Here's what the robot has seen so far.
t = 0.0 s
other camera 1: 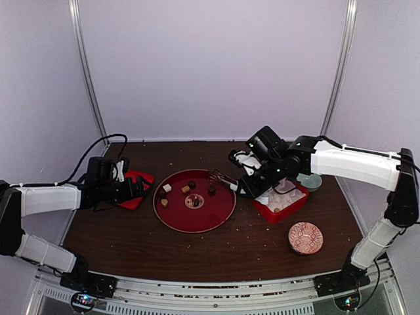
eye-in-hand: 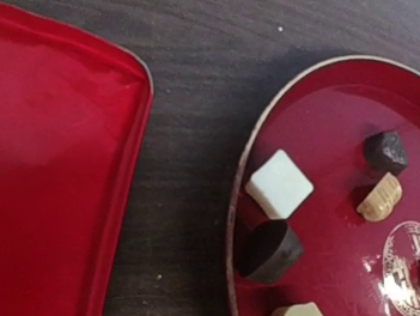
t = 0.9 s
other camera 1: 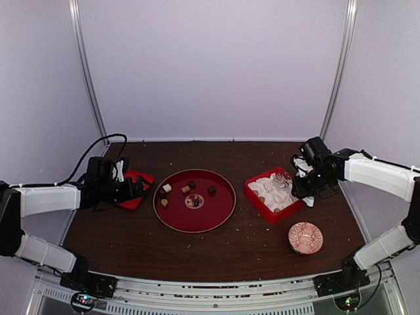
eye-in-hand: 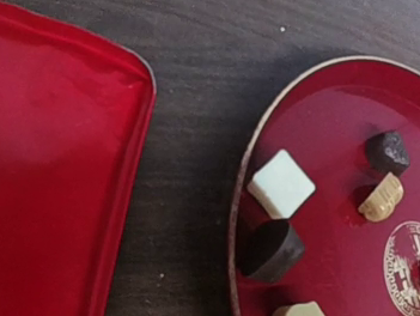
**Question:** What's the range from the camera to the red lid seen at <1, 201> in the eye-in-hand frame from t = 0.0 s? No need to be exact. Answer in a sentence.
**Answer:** Along the camera's viewing axis, the red lid seen at <1, 201> in the eye-in-hand frame from t = 0.0 s is 16 centimeters out.

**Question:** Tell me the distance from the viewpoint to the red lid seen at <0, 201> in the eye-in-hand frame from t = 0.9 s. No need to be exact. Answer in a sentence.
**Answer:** The red lid seen at <0, 201> in the eye-in-hand frame from t = 0.9 s appears at a camera distance of 16 centimeters.

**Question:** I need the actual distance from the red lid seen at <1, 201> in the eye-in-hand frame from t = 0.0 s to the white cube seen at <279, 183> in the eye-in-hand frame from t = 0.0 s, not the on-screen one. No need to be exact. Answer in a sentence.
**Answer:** The direct distance between the red lid seen at <1, 201> in the eye-in-hand frame from t = 0.0 s and the white cube seen at <279, 183> in the eye-in-hand frame from t = 0.0 s works out to 13 centimeters.

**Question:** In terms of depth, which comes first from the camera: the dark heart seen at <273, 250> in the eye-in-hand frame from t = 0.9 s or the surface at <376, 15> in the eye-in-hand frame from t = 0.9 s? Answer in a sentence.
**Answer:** The dark heart seen at <273, 250> in the eye-in-hand frame from t = 0.9 s and the surface at <376, 15> in the eye-in-hand frame from t = 0.9 s differ in depth, and the closer of them is the dark heart seen at <273, 250> in the eye-in-hand frame from t = 0.9 s.

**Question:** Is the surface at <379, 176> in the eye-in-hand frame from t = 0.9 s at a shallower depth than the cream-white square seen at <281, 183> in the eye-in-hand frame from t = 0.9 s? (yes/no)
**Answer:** no

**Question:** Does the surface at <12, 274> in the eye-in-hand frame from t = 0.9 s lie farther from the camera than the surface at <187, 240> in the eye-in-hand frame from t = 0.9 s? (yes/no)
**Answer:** no

